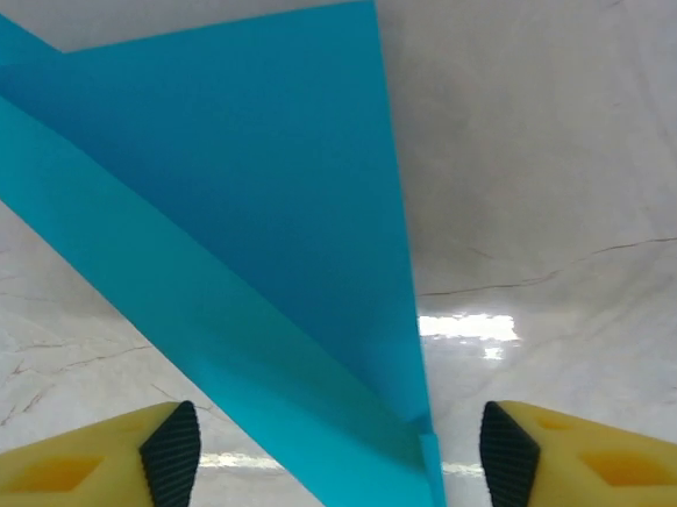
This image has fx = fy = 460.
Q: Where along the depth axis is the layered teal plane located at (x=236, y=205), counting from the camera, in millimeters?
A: 93
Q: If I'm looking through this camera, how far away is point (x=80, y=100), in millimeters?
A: 86
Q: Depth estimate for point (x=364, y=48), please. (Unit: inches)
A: 3.4
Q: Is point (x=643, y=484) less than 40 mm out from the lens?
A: no
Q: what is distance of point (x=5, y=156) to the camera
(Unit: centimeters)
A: 8.8
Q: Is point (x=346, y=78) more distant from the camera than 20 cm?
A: no
